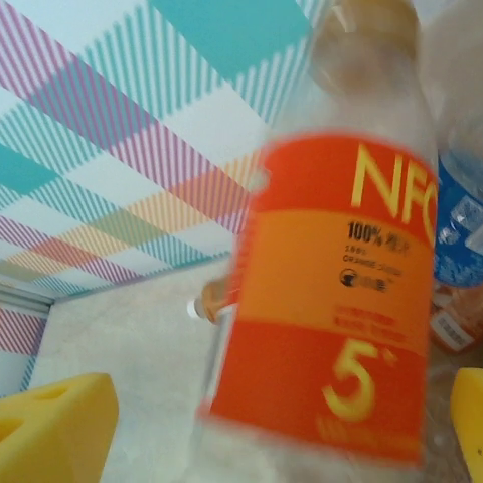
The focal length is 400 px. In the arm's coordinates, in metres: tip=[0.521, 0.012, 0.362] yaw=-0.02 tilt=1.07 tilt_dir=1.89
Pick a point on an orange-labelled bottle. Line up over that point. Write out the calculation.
Orange-labelled bottle: pixel (326, 292)
Spot straight below the gripper: (282, 391)
Offset right in the picture: about 0.014 m
Offset up in the picture: about 0.022 m
Picture right, in the arm's axes = (cos(yaw), sin(yaw)) = (cos(-0.02), sin(-0.02)) = (1.000, -0.020)
Picture up, in the arm's axes = (-sin(yaw), cos(yaw)) = (0.020, 1.000)
Move = offset right * picture right + offset up * picture up = 0.014 * (1.000, -0.020) + 0.022 * (0.020, 1.000) = (0.014, 0.022) m
Target = tip + move = (0.521, 0.012) + (0.014, 0.022) = (0.535, 0.034) m
Distance to move = sqrt(0.014^2 + 0.022^2) = 0.026 m
Lined up before moving (within 0.02 m)? 0.026 >= 0.02, so no
